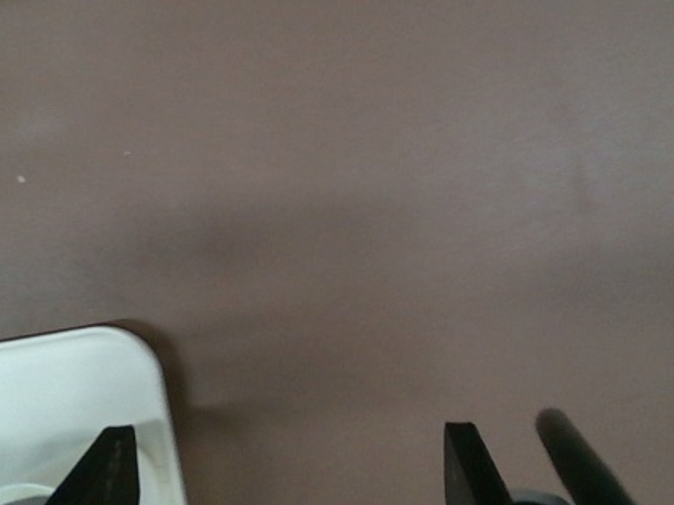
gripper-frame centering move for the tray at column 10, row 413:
17.1 cm left; 7.5 cm down
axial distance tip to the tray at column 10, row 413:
18.1 cm
